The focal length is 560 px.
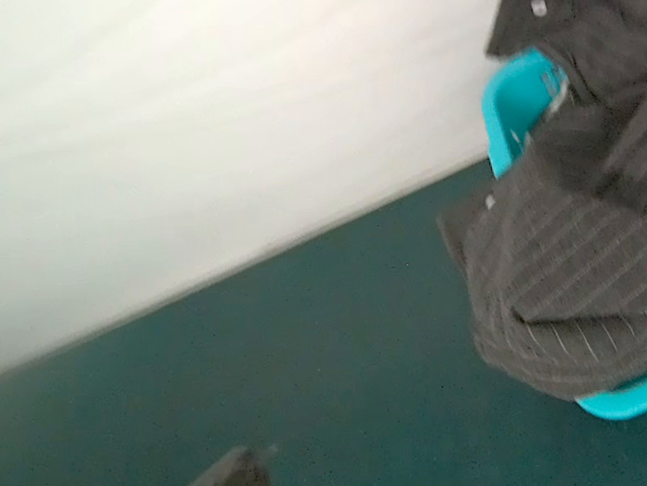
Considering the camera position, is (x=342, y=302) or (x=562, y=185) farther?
(x=342, y=302)

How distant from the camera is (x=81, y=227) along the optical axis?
664 mm

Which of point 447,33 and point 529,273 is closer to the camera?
point 529,273

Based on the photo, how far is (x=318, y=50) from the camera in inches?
18.27

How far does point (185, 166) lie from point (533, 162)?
36.1 cm

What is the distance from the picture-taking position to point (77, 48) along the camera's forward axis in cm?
47.2

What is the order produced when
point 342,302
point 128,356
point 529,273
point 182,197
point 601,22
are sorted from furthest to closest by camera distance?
point 128,356, point 182,197, point 342,302, point 601,22, point 529,273

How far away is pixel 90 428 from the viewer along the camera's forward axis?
2.342 ft

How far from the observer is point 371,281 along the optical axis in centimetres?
55.0

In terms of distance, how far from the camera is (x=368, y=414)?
19.81 inches

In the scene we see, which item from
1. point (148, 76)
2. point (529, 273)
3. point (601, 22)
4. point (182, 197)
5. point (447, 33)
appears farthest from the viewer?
point (182, 197)

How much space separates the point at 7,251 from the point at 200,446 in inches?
10.66

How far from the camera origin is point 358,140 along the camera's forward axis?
0.555 metres

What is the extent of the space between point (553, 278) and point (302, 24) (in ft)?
0.895

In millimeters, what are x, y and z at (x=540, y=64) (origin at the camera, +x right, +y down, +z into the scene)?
(168, -132, 407)

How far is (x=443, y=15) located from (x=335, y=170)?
0.207m

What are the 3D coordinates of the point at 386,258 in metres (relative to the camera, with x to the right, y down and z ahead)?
(0.062, 0.014, 0.547)

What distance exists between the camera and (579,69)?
37.5cm

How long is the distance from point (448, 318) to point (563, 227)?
8.07 inches

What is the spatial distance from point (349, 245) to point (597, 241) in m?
0.327

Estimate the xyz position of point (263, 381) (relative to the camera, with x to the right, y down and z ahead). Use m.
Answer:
(-0.046, 0.118, 0.588)

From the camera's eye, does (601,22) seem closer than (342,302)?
Yes

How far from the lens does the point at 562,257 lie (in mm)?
288
